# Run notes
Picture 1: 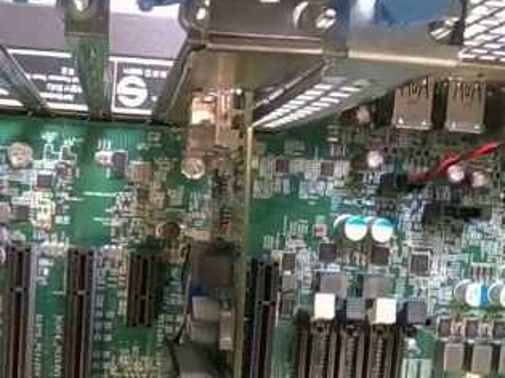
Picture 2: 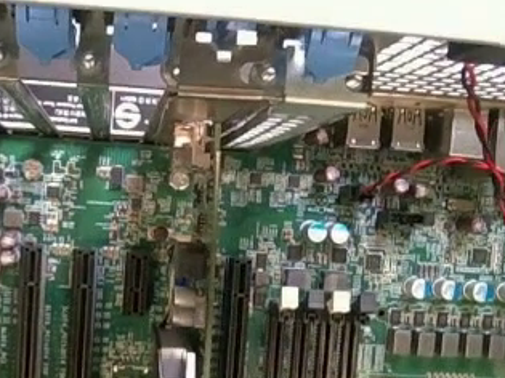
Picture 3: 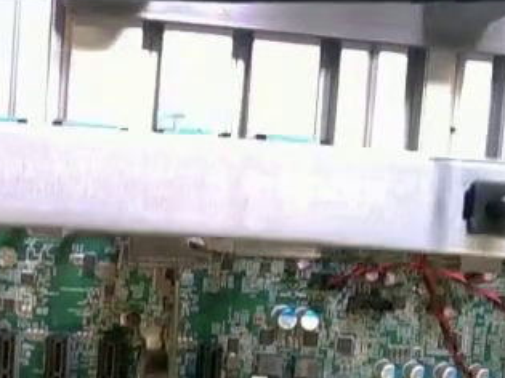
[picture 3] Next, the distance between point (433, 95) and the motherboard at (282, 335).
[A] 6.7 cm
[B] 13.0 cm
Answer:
B
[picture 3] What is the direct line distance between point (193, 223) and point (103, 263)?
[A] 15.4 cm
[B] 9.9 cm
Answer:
A
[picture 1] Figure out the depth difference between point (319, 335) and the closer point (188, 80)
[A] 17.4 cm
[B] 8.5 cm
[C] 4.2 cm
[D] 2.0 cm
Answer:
B
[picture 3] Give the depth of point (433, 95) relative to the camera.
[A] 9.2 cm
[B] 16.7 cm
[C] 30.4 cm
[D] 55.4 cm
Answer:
C
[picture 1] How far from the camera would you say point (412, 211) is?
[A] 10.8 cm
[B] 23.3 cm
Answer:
B
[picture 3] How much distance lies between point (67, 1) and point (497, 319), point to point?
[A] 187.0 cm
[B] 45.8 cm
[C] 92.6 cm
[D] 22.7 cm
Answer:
D
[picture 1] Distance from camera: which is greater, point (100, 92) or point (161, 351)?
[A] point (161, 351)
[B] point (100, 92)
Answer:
A
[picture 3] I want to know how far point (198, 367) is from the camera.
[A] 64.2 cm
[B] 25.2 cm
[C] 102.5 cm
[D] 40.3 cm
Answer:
B
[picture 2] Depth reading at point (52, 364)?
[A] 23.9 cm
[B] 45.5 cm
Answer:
A
